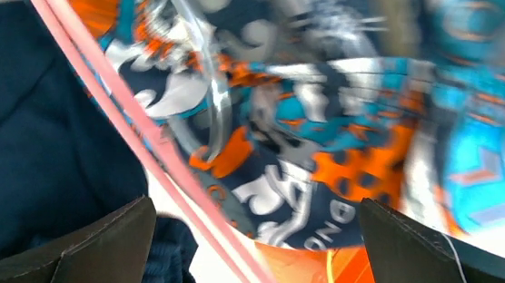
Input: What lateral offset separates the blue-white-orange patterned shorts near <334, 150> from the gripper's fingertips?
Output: right: 1.8 inches
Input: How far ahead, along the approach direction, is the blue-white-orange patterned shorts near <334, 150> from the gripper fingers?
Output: approximately 2.6 inches
